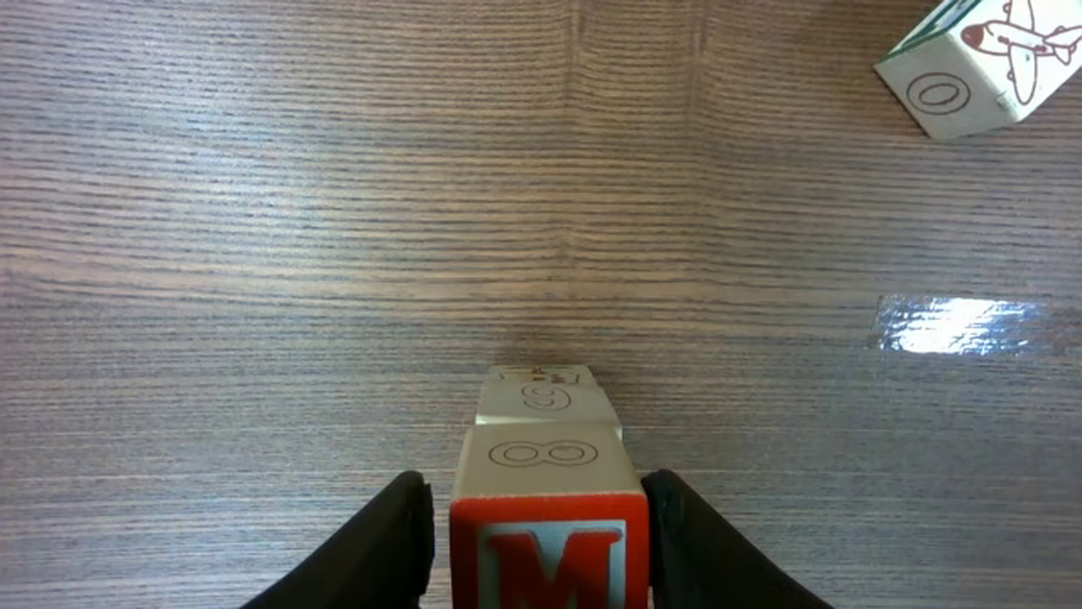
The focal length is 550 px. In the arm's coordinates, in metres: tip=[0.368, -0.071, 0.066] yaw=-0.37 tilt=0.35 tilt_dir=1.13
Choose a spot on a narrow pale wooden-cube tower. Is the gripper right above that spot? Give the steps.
Narrow pale wooden-cube tower: pixel (550, 513)
Going straight down, the gripper lands at: (536, 500)
Error right in the picture ≈ 0.002 m
Error up in the picture ≈ 0.005 m, ignoring height (the point only appears below the landing spot because of the viewpoint)
Picture right, in the arm's axes = (cos(yaw), sin(yaw)) = (cos(-0.37), sin(-0.37)) = (0.932, -0.362)
Picture up, in the arm's axes = (-sin(yaw), cos(yaw)) = (0.362, 0.932)
Move = error right · picture right + error up · picture up = 0.002 · (0.932, -0.362) + 0.005 · (0.362, 0.932) = (0.004, 0.004) m
Goal = tip + move = (0.368, -0.071) + (0.004, 0.004) = (0.372, -0.067) m
Distance to move = √(0.004² + 0.004²) = 0.006 m
Lined up (within 0.02 m)? 0.006 < 0.02, so yes
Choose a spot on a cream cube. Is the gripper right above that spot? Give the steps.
Cream cube: pixel (986, 58)
Going straight down, the gripper lands at: (536, 500)
Error right in the picture ≈ 0.111 m
Error up in the picture ≈ 0.091 m
Picture right, in the arm's axes = (cos(yaw), sin(yaw)) = (cos(-0.37), sin(-0.37)) = (0.932, -0.362)
Picture up, in the arm's axes = (-sin(yaw), cos(yaw)) = (0.362, 0.932)
Move = error right · picture right + error up · picture up = 0.111 · (0.932, -0.362) + 0.091 · (0.362, 0.932) = (0.136, 0.045) m
Goal = tip + move = (0.368, -0.071) + (0.136, 0.045) = (0.504, -0.026) m
Distance to move = √(0.136² + 0.045²) = 0.143 m
Lined up (within 0.02 m)? 0.143 ≥ 0.02, so no
